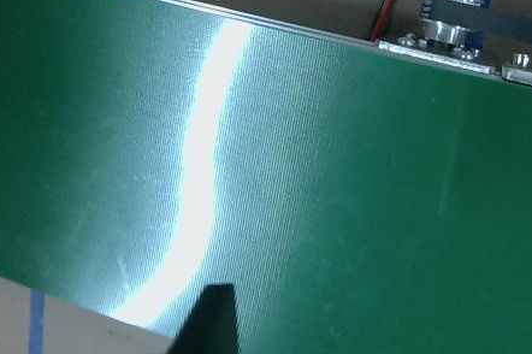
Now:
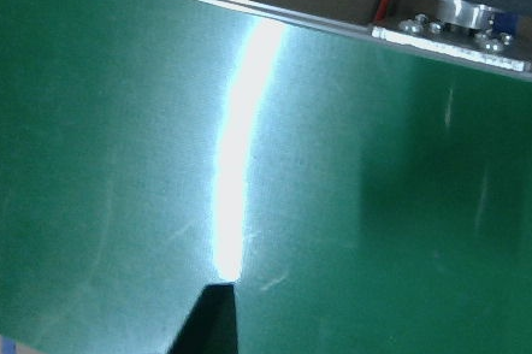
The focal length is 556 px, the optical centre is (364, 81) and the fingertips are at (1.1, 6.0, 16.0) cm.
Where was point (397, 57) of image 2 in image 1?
[396, 63]
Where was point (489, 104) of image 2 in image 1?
[463, 97]
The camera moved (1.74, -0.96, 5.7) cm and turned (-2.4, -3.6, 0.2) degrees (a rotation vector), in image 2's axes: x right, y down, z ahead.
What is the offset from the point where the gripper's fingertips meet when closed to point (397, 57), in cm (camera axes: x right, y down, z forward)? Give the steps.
Same point in image 1: (396, 63)
Lens distortion: small
Corrected for the turn = (396, 63) rotated by (2.4, 3.6, -0.2) degrees = (431, 39)
Shift in x = 431 - 397 = 34 px
Pixels from centre = 431 - 364 = 67 px
Depth = (focal length * move right - pixels from centre * move ahead) / shift = (556 * 1.74 - 67 * 5.7) / 34 = (967.44 - 381.9) / 34 = 585.54 / 34 = 17.2 cm
Right of the camera = (x - centre x) * depth / focal length = (397 - 364) * 17.2 / 556 = 1.0 cm
Down from the camera = (y - centre y) * depth / focal length = (57 - 81) * 17.2 / 556 = -0.7 cm
From the fingertips = (right, down, depth) - fingertips = (1.0, -0.7, 17.2) - (1.1, 6.0, 16.0) = (-0.1, -6.7, 1.2) cm
Would closing now pinch that exact spot? no
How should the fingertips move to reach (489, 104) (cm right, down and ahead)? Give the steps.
Same point in image 1: (463, 97)
Lens distortion: small
Corrected for the turn = (463, 97) rotated by (2.4, 3.6, -0.2) degrees = (499, 73)
Shift in y = 73 - 104 = -31 px
Pixels from centre = 73 - 81 = -8 px
Depth = (focal length * move down - pixels from centre * move ahead) / shift = (556 * (-0.96) - (-8) * 5.7) / (-31) = (-533.76 - (-45.6)) / (-31) = -488.16 / (-31) = 15.7 cm
Right of the camera = (x - centre x) * depth / focal length = (489 - 364) * 15.7 / 556 = 3.5 cm
Down from the camera = (y - centre y) * depth / focal length = (104 - 81) * 15.7 / 556 = 0.6 cm
From the fingertips = (right, down, depth) - fingertips = (3.5, 0.6, 15.7) - (1.1, 6.0, 16.0) = (2.4, -5.4, -0.3) cm
Would closing now pinch that exact spot? no
